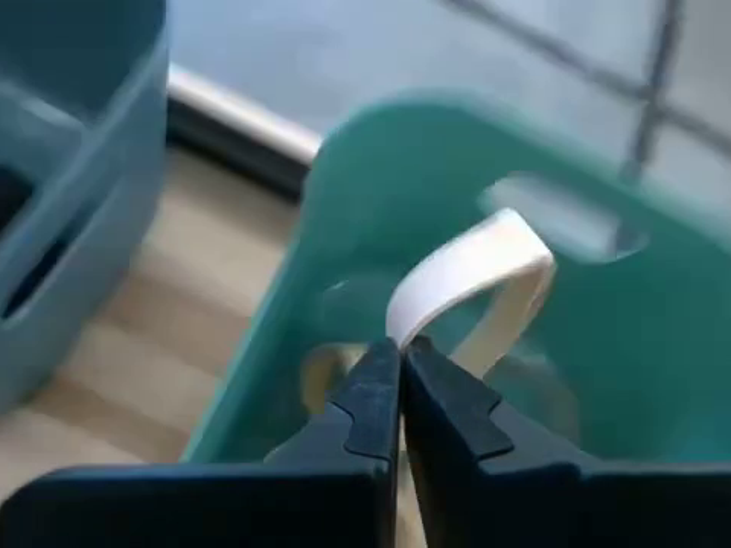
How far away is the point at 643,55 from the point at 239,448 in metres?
1.995

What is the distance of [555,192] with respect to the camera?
184 millimetres

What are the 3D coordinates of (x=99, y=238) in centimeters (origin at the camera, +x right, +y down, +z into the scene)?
(-9.3, -1.3, 17.1)

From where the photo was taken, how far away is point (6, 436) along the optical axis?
20.1 cm

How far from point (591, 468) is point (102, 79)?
25.1 centimetres

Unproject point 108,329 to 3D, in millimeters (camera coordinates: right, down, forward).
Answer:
(-117, 25, 223)

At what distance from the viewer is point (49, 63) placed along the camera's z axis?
0.742 feet

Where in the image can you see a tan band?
[471, 282]

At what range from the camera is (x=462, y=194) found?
19.4 centimetres

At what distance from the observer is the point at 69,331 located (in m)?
0.200

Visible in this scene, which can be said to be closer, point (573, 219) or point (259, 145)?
point (573, 219)

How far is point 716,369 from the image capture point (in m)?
0.193

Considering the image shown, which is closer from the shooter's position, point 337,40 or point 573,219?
point 573,219

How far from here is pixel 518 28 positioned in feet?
5.250

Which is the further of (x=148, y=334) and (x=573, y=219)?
(x=148, y=334)

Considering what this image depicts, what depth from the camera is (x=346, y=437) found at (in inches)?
2.48

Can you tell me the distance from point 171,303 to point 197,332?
19mm

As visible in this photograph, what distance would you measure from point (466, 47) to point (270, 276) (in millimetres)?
1491
